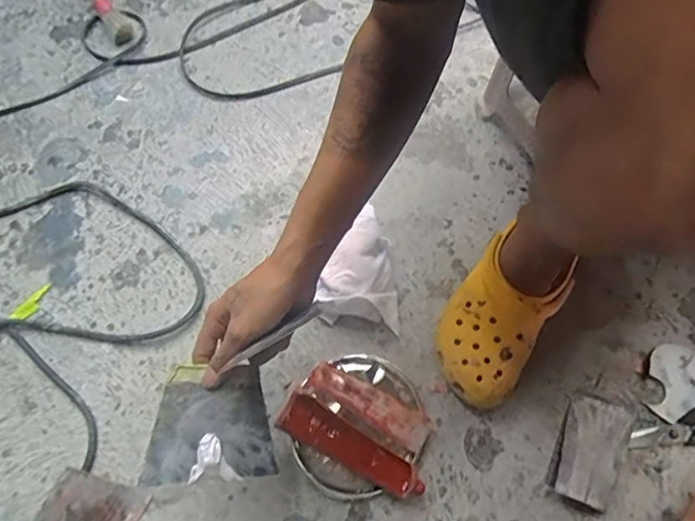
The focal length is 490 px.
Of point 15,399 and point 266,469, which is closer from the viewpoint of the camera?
point 266,469

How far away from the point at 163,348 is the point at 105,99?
1.299 ft

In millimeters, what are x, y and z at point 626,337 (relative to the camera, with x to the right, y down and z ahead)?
(342, 94, 606)

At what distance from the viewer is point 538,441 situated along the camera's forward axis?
555 mm

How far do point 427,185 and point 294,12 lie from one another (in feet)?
1.243

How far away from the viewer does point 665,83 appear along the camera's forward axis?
0.525 feet

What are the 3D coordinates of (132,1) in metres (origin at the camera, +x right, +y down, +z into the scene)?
(-0.350, -0.423, 0.807)

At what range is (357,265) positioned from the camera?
59.8cm

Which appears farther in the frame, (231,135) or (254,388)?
(231,135)

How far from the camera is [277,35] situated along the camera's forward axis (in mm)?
790

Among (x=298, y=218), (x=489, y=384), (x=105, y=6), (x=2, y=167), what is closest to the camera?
(x=298, y=218)

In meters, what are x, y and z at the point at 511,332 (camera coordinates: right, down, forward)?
(0.180, 0.080, 0.544)

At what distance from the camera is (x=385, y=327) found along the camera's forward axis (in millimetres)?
610

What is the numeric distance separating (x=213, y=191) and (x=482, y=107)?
410 mm

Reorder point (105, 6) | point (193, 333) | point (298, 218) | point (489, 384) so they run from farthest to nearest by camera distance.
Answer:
1. point (105, 6)
2. point (193, 333)
3. point (489, 384)
4. point (298, 218)

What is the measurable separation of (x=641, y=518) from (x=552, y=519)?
9.6 centimetres

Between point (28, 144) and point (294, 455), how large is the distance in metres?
0.562

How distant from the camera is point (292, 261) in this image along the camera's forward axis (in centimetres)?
42.5

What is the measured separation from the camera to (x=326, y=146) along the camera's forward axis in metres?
0.435

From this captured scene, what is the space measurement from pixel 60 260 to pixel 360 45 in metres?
0.466

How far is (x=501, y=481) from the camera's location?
54.3cm

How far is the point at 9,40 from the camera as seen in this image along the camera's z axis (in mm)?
758

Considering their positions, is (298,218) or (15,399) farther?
(15,399)
